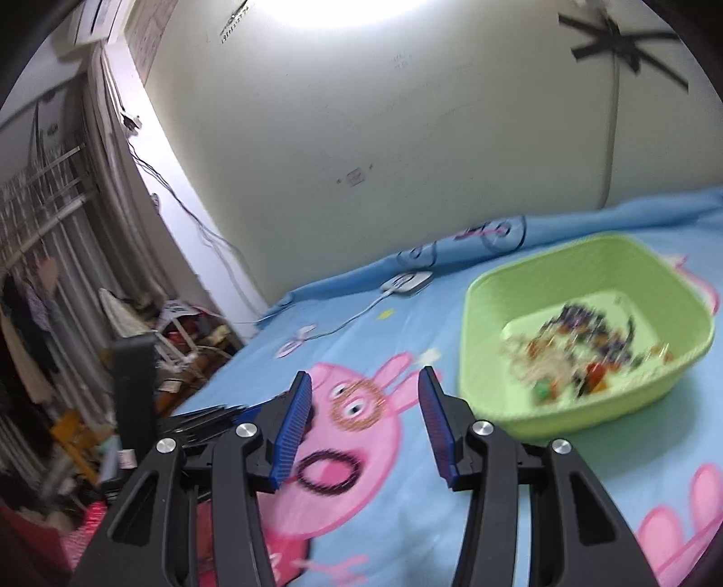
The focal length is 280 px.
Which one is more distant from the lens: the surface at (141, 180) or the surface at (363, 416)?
the surface at (141, 180)

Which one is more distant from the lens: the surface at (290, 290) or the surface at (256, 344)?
the surface at (290, 290)

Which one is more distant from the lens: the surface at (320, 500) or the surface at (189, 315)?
the surface at (189, 315)

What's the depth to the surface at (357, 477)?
0.188 meters

